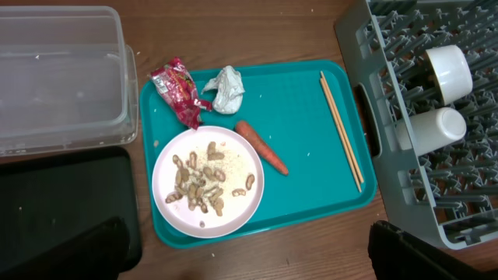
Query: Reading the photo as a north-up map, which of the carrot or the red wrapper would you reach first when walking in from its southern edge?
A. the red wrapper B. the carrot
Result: B
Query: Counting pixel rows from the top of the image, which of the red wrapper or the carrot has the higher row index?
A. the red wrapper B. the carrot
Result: B
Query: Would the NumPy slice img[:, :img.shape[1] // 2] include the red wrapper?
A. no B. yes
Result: B
